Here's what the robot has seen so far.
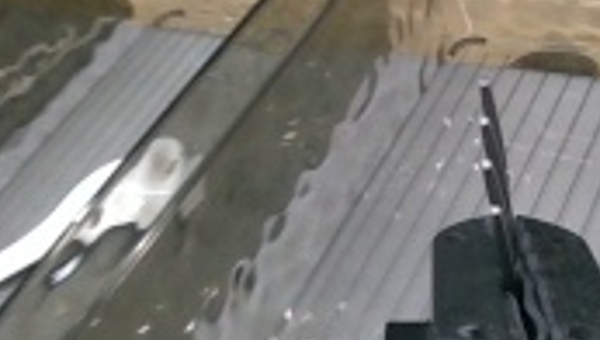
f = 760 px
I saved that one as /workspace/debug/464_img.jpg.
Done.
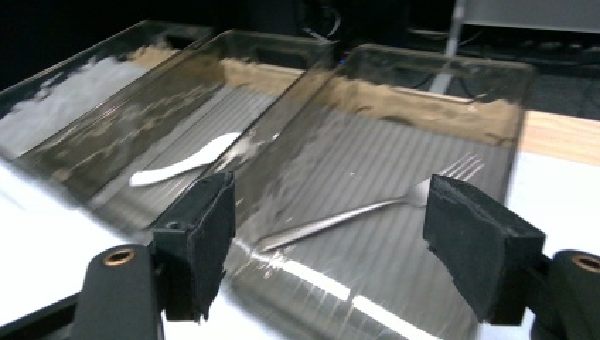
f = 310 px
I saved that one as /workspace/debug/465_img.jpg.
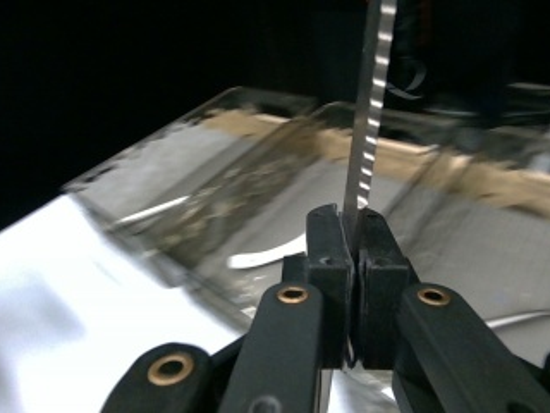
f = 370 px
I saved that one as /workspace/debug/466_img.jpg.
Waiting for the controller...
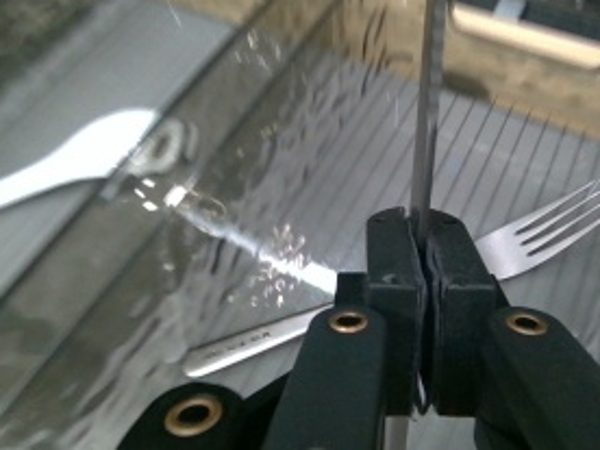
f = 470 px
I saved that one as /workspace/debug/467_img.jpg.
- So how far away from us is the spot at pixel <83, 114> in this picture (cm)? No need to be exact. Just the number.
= 29
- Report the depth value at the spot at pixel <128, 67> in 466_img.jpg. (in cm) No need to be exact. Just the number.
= 85
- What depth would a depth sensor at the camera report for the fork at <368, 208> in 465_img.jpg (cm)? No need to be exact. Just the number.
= 26
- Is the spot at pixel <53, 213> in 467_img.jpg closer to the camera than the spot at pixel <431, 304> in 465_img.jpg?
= No.
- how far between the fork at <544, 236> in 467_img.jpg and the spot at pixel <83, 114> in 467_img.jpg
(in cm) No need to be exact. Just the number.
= 26
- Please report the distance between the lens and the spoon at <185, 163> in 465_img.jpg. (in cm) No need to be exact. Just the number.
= 33
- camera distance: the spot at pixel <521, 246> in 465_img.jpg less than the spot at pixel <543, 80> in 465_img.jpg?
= Yes.
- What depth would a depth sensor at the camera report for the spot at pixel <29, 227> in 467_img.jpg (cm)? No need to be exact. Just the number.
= 26
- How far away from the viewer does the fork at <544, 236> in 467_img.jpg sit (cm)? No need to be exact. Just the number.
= 21
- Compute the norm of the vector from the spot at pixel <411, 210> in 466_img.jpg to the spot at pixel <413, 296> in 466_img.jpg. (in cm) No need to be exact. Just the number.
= 25
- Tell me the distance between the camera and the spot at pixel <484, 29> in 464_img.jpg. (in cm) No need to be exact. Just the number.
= 32
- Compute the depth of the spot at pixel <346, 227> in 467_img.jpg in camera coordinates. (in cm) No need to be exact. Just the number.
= 23
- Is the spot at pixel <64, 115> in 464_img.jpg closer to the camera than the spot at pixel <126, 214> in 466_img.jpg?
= Yes.
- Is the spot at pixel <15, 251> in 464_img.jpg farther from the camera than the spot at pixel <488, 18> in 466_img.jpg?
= No.
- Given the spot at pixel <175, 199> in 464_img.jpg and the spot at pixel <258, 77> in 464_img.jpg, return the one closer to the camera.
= spot at pixel <175, 199> in 464_img.jpg
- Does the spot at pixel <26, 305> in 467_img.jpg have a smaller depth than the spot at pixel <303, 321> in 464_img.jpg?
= Yes.
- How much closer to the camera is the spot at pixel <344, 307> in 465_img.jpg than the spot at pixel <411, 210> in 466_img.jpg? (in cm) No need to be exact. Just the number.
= 9
